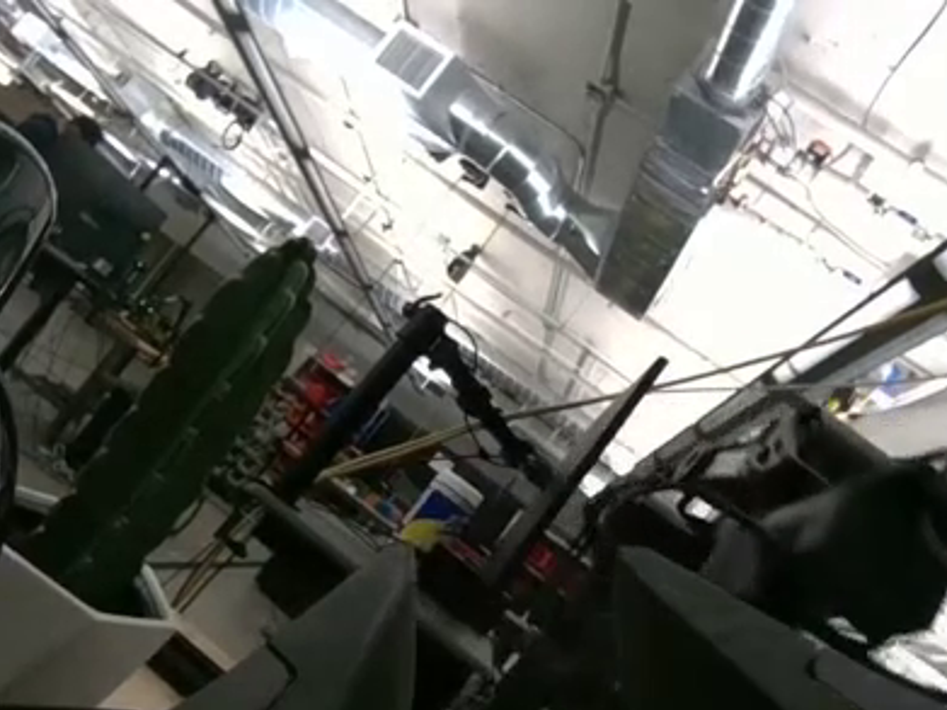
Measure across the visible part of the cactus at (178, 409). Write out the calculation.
Physical span ≈ 5.7 cm
Opposite edges: (148, 386), (227, 447)
Apparent span = √((227 - 148)² + (447 - 386)²) = 100 px
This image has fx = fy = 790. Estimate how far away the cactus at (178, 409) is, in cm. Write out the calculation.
Distance = focal length × physical span / apparent span = 790 × 5.7 / 100 = 45.0 cm
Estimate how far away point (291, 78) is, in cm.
474.9
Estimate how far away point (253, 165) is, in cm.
510.6
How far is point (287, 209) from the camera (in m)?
5.153
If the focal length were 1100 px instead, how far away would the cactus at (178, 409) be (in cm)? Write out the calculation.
Distance = focal length × physical span / apparent span = 1100 × 5.7 / 100 = 62.7 cm
